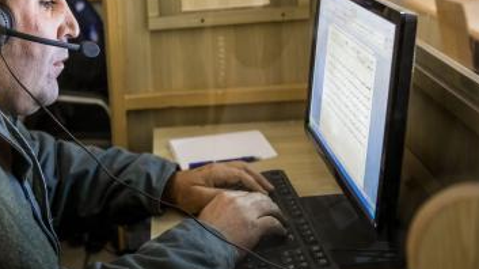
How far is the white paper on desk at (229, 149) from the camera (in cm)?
155.9
